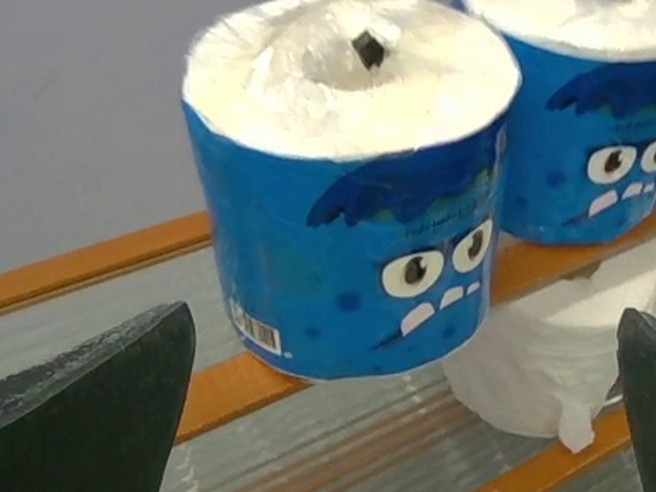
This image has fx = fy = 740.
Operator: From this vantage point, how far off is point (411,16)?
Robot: Approximately 26.2 cm
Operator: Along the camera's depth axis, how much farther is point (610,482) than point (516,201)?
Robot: Approximately 24.5 cm
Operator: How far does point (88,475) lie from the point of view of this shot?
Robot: Approximately 11.1 cm
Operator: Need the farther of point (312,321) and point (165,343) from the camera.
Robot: Point (312,321)
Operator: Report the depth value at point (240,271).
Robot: Approximately 26.1 cm
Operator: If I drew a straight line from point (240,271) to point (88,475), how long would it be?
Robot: Approximately 15.2 cm
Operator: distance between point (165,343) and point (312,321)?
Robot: Approximately 11.9 cm
